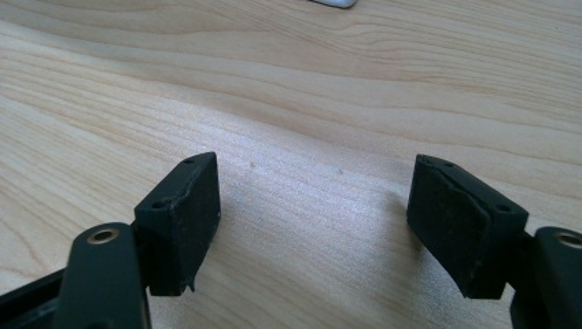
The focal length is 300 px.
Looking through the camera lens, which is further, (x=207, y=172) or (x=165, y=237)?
(x=207, y=172)

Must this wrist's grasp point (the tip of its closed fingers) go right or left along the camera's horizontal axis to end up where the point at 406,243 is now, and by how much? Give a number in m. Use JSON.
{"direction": "right", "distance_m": 0.030}

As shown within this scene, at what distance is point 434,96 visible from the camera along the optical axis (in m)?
0.132

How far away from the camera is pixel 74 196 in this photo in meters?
0.108

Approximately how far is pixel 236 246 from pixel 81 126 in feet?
0.276

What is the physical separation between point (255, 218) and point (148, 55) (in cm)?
9.8

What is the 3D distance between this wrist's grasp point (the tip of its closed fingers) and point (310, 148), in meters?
0.014

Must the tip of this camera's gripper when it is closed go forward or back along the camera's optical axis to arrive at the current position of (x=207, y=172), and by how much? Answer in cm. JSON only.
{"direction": "back", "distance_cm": 2.8}

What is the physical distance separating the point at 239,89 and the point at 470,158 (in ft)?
0.327

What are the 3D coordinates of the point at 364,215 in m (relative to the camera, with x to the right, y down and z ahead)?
(0.026, 0.018, 0.105)

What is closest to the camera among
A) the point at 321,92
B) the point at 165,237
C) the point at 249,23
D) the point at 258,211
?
the point at 165,237

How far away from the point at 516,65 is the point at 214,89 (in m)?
0.143

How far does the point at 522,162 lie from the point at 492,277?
2.89 inches

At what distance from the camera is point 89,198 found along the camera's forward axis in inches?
4.23

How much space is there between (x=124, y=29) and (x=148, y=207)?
0.130 m

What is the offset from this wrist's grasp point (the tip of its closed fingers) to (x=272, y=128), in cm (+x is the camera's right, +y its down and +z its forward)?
(-1.6, -2.1, 1.0)

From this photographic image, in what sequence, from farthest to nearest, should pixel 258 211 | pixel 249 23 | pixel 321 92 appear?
pixel 249 23
pixel 321 92
pixel 258 211

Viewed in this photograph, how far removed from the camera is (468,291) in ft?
0.220

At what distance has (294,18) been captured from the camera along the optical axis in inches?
6.17

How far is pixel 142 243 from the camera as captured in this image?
63 millimetres

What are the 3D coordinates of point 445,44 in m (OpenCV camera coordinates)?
(0.077, -0.060, 0.148)

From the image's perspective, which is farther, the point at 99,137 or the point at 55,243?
the point at 99,137

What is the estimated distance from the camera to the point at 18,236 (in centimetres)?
10.1

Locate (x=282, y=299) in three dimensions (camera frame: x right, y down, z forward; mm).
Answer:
(-3, 42, 92)

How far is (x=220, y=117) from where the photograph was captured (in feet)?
0.412

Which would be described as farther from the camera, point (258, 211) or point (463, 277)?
point (258, 211)

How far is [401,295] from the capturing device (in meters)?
0.092
